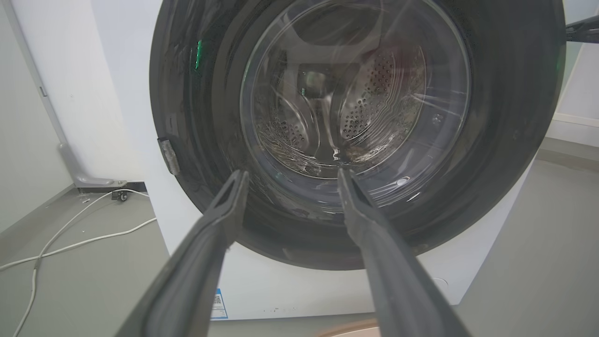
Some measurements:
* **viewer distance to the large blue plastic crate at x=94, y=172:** large blue plastic crate not found
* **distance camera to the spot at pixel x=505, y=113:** 11.0 inches
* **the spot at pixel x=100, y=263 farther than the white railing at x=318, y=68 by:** not found
